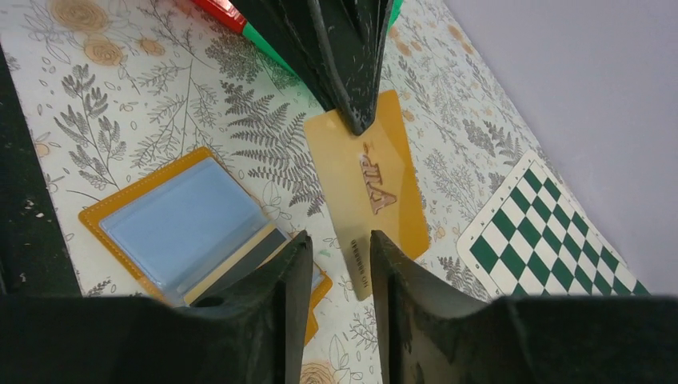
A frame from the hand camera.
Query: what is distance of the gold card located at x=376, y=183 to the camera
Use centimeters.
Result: The distance from the camera to the gold card located at x=376, y=183 comes out to 15.6 cm.
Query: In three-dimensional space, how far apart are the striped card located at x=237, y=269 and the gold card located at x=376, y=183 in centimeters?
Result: Measured in 3D, the distance from the striped card located at x=237, y=269 to the gold card located at x=376, y=183 is 14.2 cm.
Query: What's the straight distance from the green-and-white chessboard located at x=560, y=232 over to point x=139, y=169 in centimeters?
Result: The green-and-white chessboard located at x=560, y=232 and point x=139, y=169 are 56.3 cm apart.
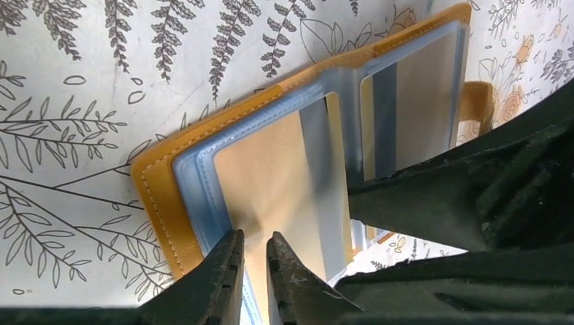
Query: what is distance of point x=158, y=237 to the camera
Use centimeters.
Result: The distance from the camera to point x=158, y=237 comes out to 13.3 cm.
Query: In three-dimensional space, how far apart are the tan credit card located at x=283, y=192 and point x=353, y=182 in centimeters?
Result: Measured in 3D, the distance from the tan credit card located at x=283, y=192 to point x=353, y=182 is 3.9 cm.
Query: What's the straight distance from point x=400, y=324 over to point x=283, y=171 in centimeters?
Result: Point x=400, y=324 and point x=283, y=171 are 12.0 cm apart.
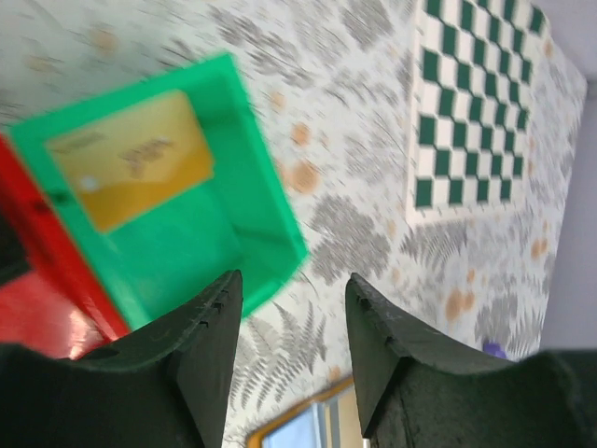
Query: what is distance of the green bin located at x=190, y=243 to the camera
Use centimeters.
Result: The distance from the camera to the green bin located at x=190, y=243 comes out to 30.3 cm.
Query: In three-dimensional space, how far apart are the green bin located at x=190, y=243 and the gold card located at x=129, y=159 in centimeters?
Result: Measured in 3D, the distance from the green bin located at x=190, y=243 to the gold card located at x=129, y=159 is 8.4 cm.
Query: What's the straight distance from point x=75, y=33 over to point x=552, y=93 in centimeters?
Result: Point x=75, y=33 and point x=552, y=93 are 75.2 cm apart.
